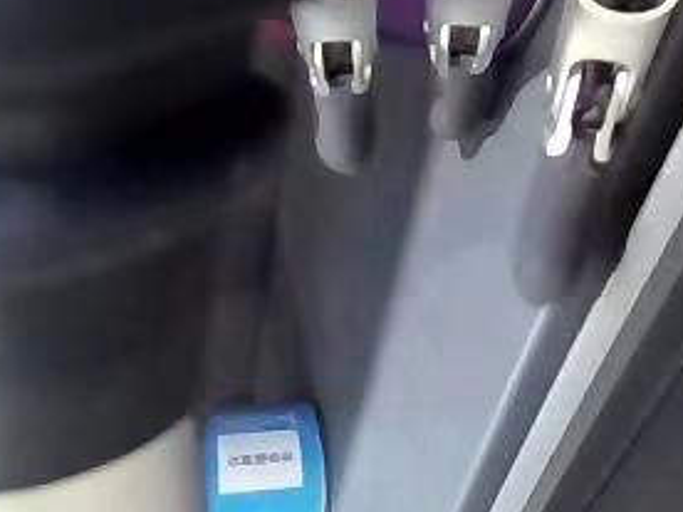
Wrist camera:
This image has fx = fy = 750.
Who's farther from the camera here, the spot at 501,330 or the spot at 25,345?
Answer:
the spot at 501,330
what is distance of the spot at 129,396 to the camera
Use cm. No need to be exact.
Answer:
7 cm
Depth of the spot at 498,8 from the viewer in cm? No need to be exact.
Answer:
13 cm
How far does the spot at 23,367 lie from the point of view of this shot in cm? No need to be exact.
Answer:
6 cm
Find the depth of the spot at 674,275. Use cm. No need to be exact.
Answer:
13 cm
How far does the camera sit from the spot at 676,82 in cm? No need to be exact.
Answer:
11 cm
